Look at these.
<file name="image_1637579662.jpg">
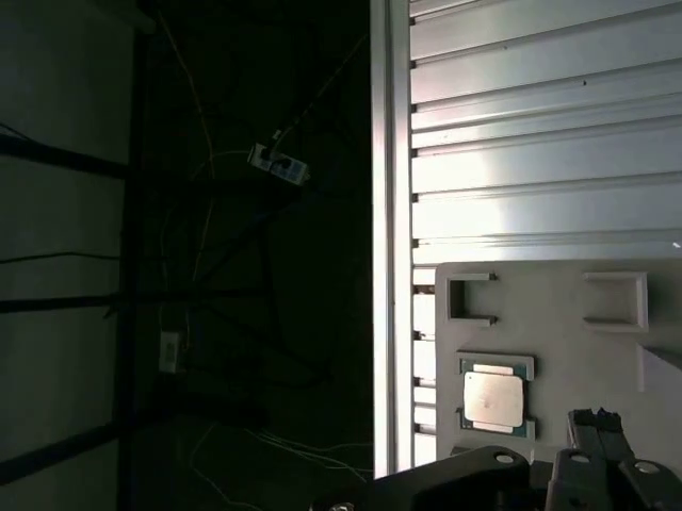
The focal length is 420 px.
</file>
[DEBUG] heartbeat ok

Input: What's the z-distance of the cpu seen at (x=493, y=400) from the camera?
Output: About 0.30m from the camera.
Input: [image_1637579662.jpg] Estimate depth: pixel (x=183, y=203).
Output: Estimated at 1.53m.
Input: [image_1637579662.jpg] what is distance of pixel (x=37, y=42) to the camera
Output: The depth is 1.26m.
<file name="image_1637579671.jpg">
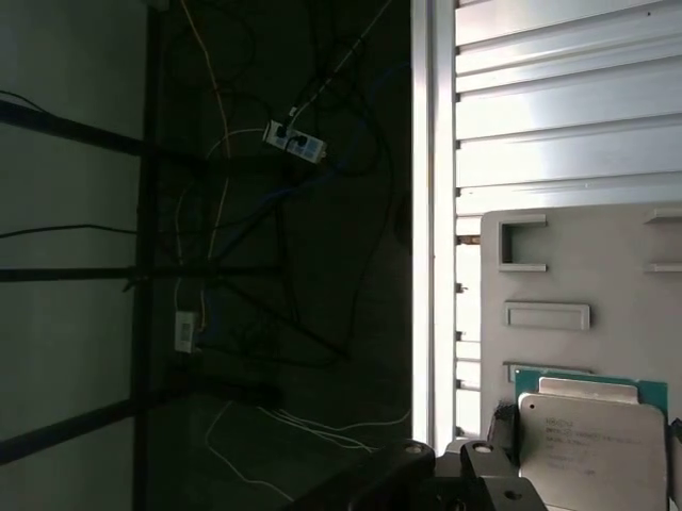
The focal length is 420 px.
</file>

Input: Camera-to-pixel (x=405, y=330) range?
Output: Looks like 1.15m.
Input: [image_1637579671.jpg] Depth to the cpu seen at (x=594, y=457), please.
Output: 0.12m.
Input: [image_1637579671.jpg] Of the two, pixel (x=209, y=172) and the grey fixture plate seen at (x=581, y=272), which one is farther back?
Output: I think pixel (x=209, y=172).
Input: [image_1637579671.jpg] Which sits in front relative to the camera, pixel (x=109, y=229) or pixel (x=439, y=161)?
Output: Closer: pixel (x=439, y=161)
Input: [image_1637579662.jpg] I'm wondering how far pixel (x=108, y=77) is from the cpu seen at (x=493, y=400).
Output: Straight line: 1.67m.
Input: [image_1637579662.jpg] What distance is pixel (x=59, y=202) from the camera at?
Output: 1.32m.
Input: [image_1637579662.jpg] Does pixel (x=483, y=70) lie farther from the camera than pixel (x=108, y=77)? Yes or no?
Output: no
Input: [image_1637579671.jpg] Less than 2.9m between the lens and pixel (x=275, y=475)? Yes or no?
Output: yes
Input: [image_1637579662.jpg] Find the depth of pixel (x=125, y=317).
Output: 1.57m or so.
